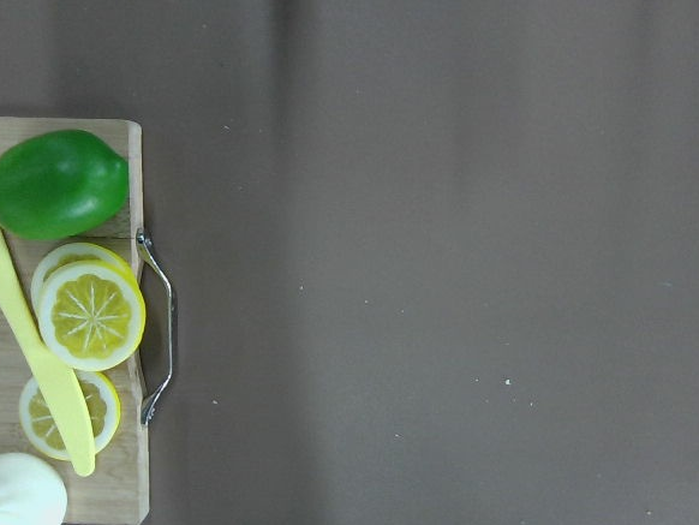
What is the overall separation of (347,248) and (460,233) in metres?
0.07

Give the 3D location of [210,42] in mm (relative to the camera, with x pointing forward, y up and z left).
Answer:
(310, 123, 78)

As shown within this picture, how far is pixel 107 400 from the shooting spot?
319mm

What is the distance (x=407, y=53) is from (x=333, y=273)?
0.13 m

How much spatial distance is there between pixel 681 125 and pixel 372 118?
0.17 meters

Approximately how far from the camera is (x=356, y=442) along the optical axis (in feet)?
1.12

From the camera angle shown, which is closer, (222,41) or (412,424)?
(222,41)

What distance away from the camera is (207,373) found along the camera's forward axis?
33.6 centimetres

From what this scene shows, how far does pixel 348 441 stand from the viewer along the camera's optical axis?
341 mm

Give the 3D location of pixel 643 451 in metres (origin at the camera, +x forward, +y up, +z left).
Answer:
(0.339, -0.115, -0.179)

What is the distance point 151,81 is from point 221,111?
0.04 metres

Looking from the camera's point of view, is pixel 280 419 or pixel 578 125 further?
pixel 280 419

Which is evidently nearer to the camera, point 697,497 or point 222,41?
point 222,41

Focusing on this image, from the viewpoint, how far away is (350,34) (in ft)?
1.01

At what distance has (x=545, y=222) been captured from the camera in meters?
0.32

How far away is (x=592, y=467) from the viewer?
1.118 feet

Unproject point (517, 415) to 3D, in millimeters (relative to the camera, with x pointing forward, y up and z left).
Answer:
(337, -92, -101)

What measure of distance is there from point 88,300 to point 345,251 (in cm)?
14.3

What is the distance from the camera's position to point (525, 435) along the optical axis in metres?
0.34

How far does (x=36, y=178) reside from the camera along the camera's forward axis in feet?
0.86

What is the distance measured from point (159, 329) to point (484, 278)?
196mm
